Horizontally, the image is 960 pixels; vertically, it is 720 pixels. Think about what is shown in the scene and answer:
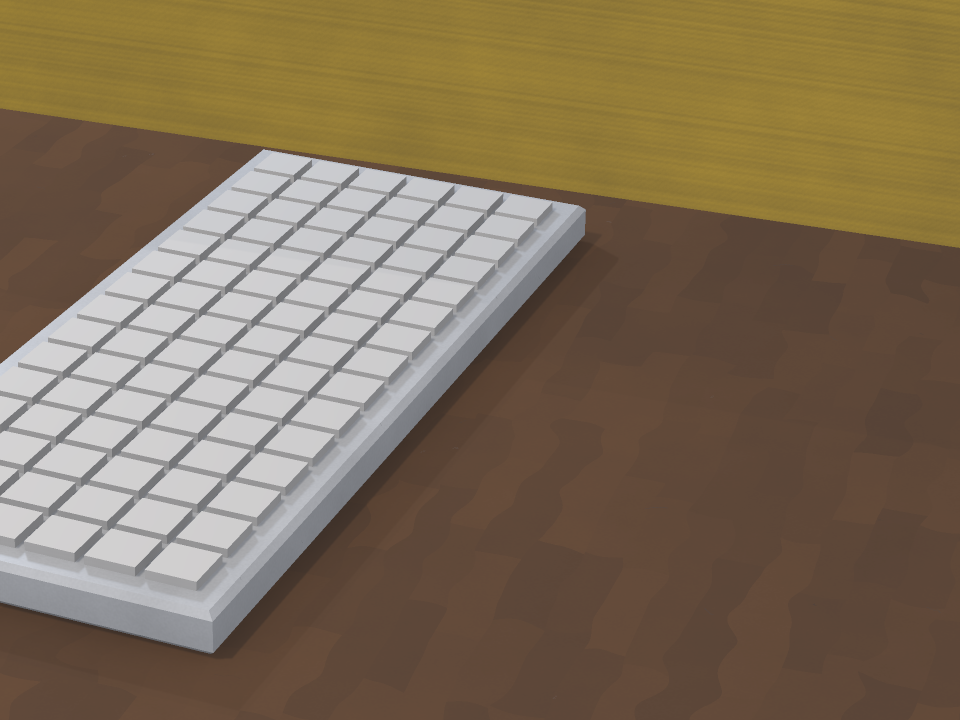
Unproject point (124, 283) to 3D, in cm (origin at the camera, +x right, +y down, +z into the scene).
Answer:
(-11.9, -2.6, 92.3)

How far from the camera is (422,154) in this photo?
52.39 inches

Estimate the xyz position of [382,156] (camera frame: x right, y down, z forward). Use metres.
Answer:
(-0.047, -0.099, 1.338)

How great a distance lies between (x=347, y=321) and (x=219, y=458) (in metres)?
0.099

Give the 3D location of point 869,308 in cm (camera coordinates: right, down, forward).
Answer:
(13.5, -1.8, 95.7)

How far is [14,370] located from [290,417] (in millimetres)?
91

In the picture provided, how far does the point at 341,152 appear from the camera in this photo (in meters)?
1.344

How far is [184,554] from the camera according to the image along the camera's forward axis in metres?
0.768

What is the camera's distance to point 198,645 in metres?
0.752

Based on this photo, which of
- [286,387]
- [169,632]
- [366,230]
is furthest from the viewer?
[366,230]

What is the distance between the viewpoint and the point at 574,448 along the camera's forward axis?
86.3 centimetres

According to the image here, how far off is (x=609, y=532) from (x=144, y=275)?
8.04 inches

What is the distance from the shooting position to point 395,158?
1.336m

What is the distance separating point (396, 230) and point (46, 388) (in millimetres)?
161

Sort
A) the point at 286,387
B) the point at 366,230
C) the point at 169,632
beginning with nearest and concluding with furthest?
1. the point at 169,632
2. the point at 286,387
3. the point at 366,230

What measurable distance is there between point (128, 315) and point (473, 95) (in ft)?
1.434

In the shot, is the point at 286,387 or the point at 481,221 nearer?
the point at 286,387

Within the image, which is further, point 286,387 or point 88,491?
point 286,387

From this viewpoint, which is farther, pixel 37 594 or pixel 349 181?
pixel 349 181

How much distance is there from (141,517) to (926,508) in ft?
0.776

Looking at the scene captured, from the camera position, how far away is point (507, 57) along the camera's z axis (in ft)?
4.248

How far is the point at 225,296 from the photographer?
91.5cm

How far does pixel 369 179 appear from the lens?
1005 mm
